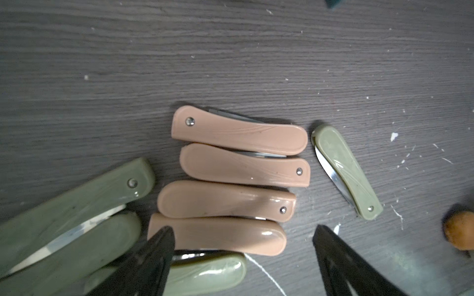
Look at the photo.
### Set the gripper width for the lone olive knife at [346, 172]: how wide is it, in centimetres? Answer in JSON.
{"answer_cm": 2.6}

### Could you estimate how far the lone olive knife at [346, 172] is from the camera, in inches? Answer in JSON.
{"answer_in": 5.5}

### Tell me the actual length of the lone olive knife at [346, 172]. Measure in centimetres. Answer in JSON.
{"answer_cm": 9.8}

